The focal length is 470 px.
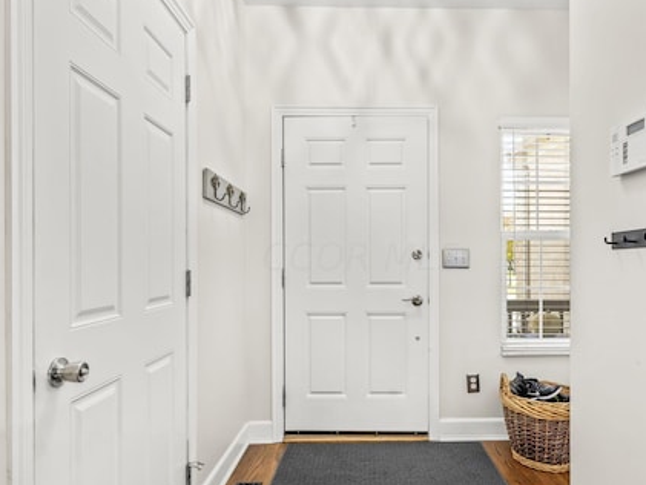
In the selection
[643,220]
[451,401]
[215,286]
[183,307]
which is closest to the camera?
[643,220]

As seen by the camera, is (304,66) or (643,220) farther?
(304,66)

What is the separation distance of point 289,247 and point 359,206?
52cm

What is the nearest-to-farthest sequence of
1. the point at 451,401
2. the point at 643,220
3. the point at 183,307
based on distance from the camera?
the point at 643,220 < the point at 183,307 < the point at 451,401

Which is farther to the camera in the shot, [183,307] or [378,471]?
[378,471]

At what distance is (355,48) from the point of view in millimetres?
3011

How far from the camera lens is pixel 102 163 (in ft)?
4.53

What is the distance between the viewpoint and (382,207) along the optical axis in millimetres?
2976

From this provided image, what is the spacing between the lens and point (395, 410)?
115 inches

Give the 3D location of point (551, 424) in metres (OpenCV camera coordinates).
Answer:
(1.22, 0.96, 2.39)

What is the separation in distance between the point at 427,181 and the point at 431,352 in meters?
1.07

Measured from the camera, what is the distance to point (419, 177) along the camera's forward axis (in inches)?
117

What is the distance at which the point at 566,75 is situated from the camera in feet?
9.62

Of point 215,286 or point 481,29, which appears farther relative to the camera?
point 481,29

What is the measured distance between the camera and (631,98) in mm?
1155

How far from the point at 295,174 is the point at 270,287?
74 centimetres

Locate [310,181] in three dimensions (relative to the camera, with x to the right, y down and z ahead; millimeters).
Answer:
(-67, -381, 3018)

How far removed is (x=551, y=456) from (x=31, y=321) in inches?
97.5

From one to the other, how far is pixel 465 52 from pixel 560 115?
726 mm

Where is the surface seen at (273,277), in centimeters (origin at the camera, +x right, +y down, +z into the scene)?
(-30, 22, 301)

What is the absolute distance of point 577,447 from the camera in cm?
141

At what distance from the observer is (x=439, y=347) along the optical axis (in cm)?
292

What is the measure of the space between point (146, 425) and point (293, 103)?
2094 mm
